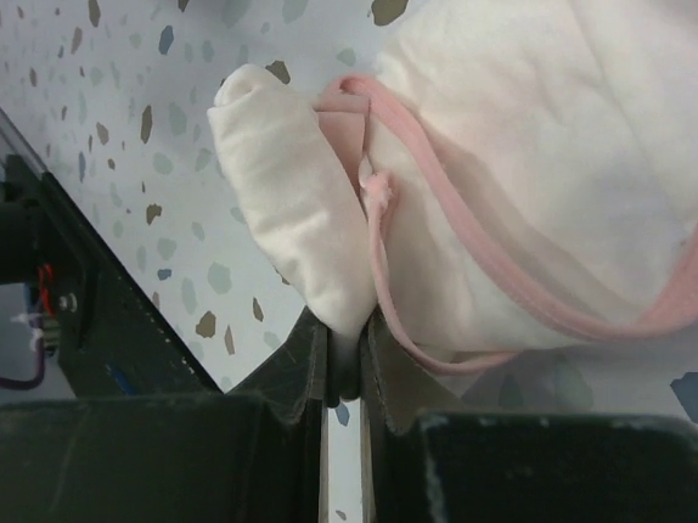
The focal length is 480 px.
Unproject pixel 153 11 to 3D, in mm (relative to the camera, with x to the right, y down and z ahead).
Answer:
(-99, -126, 239)

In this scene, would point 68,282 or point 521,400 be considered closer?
point 521,400

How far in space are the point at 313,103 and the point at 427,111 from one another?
31 millimetres

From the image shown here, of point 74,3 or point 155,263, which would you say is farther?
point 74,3

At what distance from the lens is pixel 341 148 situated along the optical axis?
0.126m

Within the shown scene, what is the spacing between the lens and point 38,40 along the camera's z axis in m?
0.366

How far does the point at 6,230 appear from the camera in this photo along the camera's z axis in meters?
0.334

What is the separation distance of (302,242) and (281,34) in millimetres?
101

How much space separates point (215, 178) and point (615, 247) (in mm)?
166

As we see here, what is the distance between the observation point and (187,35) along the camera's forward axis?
0.219 metres

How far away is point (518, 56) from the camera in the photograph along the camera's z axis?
10.9 cm

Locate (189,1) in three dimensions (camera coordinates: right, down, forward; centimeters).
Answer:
(-7.3, -11.9, 21.6)

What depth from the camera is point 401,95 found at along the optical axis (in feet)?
0.434

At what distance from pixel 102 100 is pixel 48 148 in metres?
0.119

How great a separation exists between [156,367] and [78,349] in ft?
0.370

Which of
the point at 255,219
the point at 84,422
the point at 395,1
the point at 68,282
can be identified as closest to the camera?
the point at 84,422

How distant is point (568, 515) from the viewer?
2.9 cm

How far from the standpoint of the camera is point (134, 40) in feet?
0.841

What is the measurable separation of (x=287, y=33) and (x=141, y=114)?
12.3 cm

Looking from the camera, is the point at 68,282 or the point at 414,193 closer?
the point at 414,193

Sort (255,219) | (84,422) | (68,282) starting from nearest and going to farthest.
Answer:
(84,422)
(255,219)
(68,282)

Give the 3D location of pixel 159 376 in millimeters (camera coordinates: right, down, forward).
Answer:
(-105, 64, 265)

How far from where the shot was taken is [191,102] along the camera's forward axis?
22.2 centimetres
